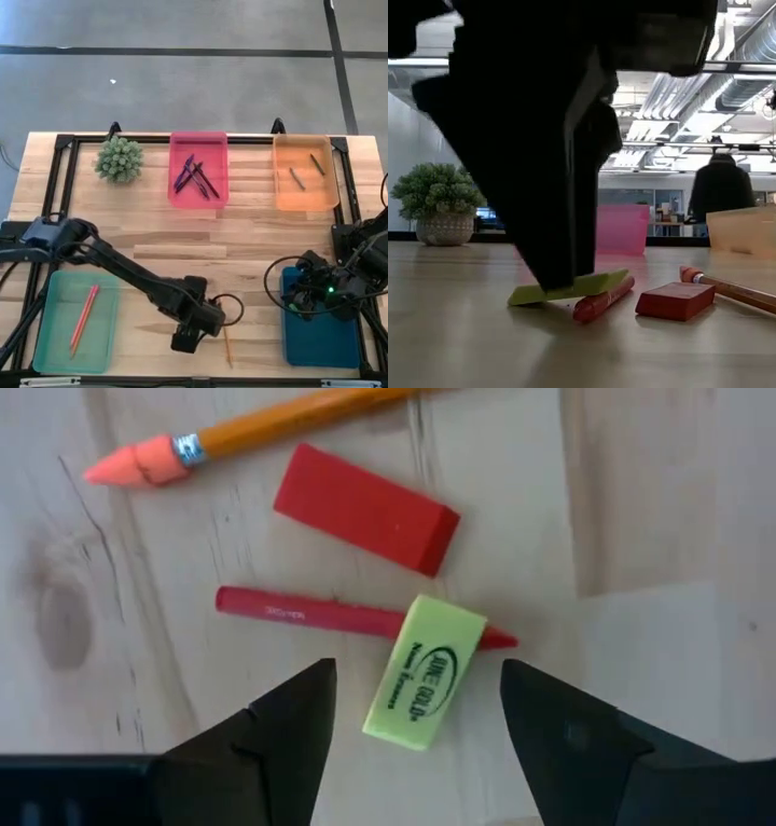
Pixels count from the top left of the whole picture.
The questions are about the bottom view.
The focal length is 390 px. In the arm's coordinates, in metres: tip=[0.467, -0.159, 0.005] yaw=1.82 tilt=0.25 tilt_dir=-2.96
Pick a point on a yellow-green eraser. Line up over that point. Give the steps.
Yellow-green eraser: at (424, 671)
Going straight down, the gripper lands at: (427, 679)
Gap right in the picture ≈ -0.001 m
Gap up in the picture ≈ 0.002 m
Picture right, in the arm's axes = (cos(yaw), sin(yaw)) = (cos(1.82), sin(1.82)) = (-0.247, 0.969)
Picture up, in the arm's axes = (-sin(yaw), cos(yaw)) = (-0.969, -0.247)
Move = gap right × picture right + gap up × picture up = -0.001 × (-0.247, 0.969) + 0.002 × (-0.969, -0.247) = (-0.002, -0.001) m
Goal = tip + move = (0.467, -0.159) + (-0.002, -0.001) = (0.465, -0.160) m
Distance to move = √((-0.002)² + (-0.001)²) = 0.002 m
Lined up to begin with (within 0.02 m)? 0.002 < 0.02, so yes
